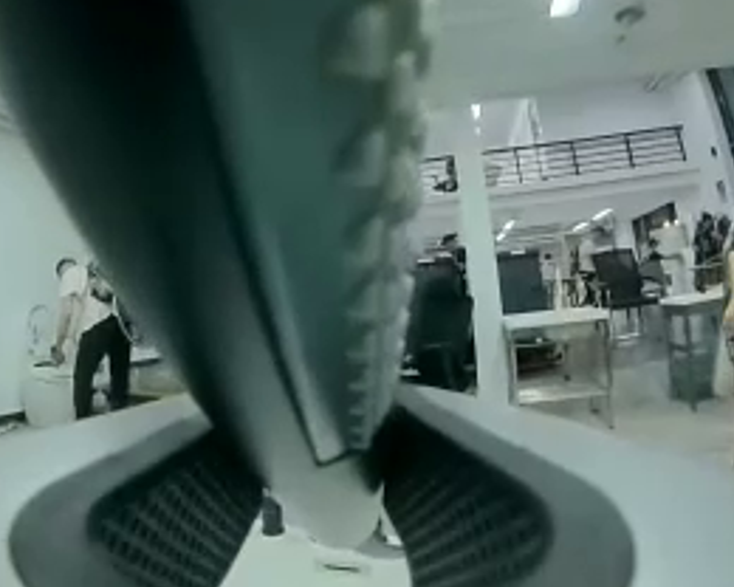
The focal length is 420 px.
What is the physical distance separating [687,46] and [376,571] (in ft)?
13.954

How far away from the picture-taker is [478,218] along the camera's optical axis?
324.2 centimetres

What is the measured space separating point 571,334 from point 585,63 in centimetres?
225.1

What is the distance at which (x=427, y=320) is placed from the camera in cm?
332.0

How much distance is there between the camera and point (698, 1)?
7.691 feet

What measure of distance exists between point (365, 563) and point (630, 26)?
3899 millimetres

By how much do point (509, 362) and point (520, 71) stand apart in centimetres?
238.4

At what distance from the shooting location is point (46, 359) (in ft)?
11.056

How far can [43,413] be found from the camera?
3013 millimetres

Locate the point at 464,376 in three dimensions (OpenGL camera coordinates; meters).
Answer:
(0.648, -0.566, -2.926)

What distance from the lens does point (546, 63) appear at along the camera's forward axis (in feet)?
10.493

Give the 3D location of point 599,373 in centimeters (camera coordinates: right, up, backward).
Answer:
(180.9, -68.5, -326.1)

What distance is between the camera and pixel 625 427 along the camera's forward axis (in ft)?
9.183

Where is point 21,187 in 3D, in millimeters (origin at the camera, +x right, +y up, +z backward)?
(-3098, 793, -3051)

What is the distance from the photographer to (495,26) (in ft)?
8.978

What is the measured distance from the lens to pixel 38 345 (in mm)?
3307

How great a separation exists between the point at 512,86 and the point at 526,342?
2143mm
